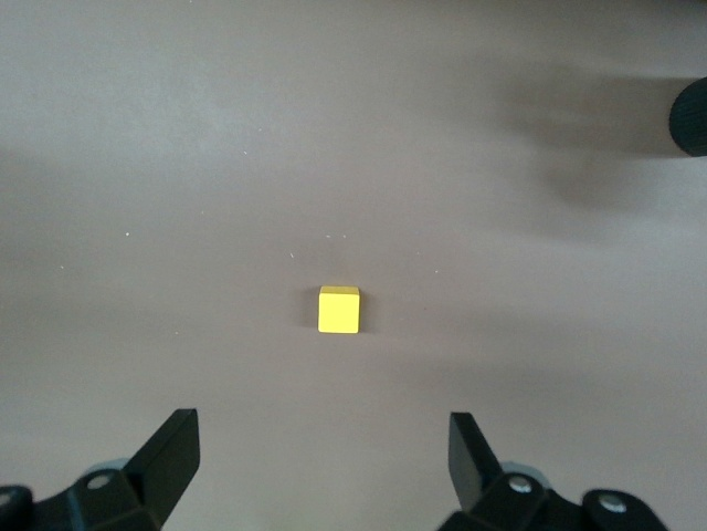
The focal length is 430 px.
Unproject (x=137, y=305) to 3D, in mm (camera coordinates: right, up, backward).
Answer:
(-299, -53, -582)

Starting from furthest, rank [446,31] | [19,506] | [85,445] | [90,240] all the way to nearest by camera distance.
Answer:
[85,445]
[90,240]
[446,31]
[19,506]

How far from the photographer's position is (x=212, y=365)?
1.951ft

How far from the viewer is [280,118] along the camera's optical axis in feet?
1.778

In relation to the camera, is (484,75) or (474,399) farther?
(474,399)

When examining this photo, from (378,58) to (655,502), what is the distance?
0.741 m

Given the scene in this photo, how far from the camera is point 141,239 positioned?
567 mm

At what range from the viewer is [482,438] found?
0.414ft

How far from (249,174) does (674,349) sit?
62.7cm

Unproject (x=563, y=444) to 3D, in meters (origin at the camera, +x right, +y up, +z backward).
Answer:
(0.299, -0.255, -0.611)

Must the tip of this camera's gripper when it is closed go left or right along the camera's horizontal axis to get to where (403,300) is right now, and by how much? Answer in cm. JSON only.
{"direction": "right", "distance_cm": 7.5}

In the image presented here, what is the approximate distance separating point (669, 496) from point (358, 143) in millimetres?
678

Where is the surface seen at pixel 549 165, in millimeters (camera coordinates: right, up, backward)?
(250, 131, -549)

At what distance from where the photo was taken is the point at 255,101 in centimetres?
53.9

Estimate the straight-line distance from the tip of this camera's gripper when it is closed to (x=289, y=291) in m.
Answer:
0.422

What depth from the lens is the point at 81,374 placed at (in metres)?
0.598

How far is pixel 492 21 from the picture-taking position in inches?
20.57

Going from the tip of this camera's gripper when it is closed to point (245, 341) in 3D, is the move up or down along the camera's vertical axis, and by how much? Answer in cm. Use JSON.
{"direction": "down", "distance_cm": 4.2}

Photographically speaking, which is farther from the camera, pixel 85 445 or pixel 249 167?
pixel 85 445

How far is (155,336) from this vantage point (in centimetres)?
58.8

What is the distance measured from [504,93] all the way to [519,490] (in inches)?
20.99

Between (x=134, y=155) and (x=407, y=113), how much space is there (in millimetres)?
356

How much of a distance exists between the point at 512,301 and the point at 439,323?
103 millimetres

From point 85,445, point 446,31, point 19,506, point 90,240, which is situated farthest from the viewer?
point 85,445

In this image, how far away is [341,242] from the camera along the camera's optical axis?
1.860ft

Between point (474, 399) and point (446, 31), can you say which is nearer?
point (446, 31)

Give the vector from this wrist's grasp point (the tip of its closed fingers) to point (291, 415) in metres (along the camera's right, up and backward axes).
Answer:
(-0.082, -0.151, -0.442)
